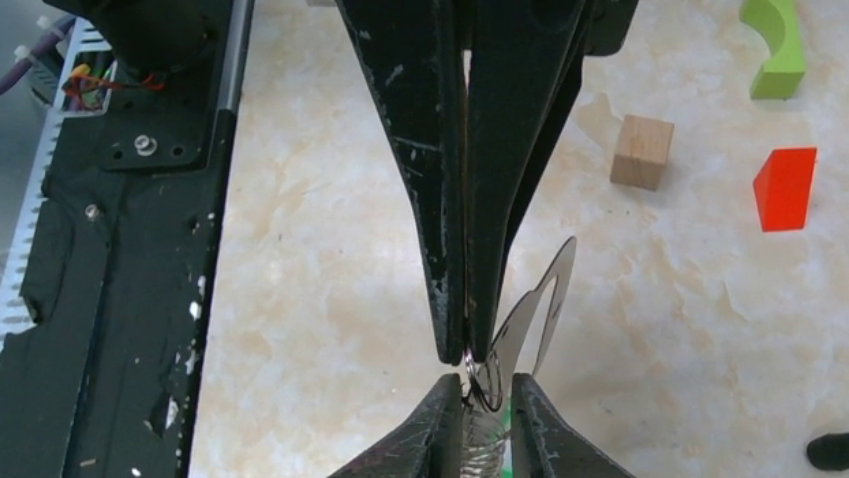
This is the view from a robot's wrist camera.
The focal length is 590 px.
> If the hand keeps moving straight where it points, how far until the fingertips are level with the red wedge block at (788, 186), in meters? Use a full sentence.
Ignoring sideways offset, the red wedge block at (788, 186) is ahead of the fingertips along the gripper's axis by 0.192 m.
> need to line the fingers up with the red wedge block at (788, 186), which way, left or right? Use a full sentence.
In this image, the red wedge block at (788, 186) sits on the gripper's right.
